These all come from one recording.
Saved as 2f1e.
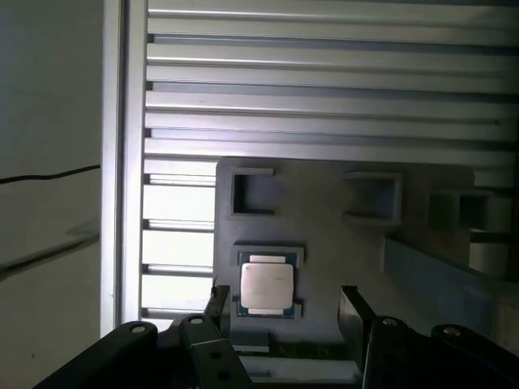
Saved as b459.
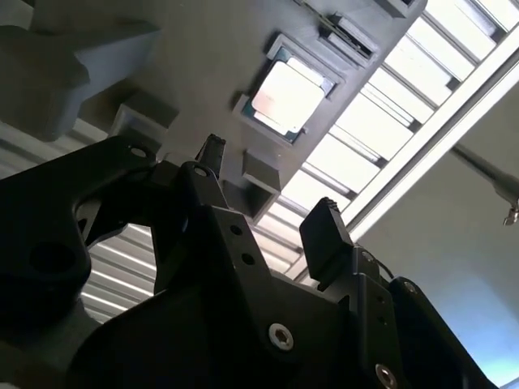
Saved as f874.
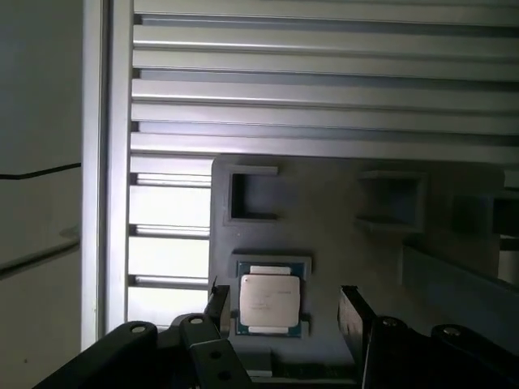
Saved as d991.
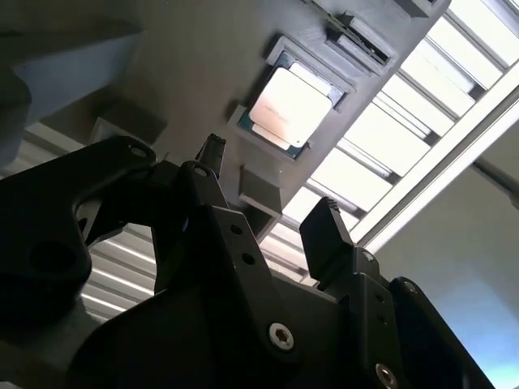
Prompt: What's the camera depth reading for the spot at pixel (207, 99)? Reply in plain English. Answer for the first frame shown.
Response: Looking through the camera, the spot at pixel (207, 99) is about 27.2 centimeters away.

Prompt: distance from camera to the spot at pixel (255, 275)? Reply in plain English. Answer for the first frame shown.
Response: The distance from the camera to the spot at pixel (255, 275) is 25.8 centimeters.

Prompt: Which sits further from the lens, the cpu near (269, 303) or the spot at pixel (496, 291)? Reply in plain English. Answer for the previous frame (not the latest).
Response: Looking at the spot at pixel (496, 291) and the cpu near (269, 303), the one further back is the cpu near (269, 303).

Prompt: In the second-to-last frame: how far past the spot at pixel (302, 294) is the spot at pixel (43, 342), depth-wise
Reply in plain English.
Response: Compared with the spot at pixel (302, 294), the spot at pixel (43, 342) is farther from the lens by 88.0 centimeters.

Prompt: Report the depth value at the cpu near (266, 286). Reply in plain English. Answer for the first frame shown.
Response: The distance between the lens and the cpu near (266, 286) is 25.8 centimeters.

